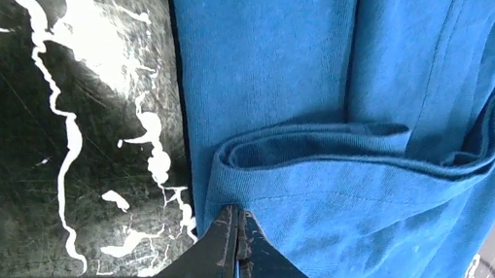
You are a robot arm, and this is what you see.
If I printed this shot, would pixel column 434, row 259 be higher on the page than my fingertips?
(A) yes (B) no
B
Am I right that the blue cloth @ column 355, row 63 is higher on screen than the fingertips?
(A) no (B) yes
B
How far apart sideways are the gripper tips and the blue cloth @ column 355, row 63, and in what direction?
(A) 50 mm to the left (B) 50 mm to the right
B
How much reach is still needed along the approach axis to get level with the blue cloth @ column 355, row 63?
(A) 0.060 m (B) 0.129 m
A
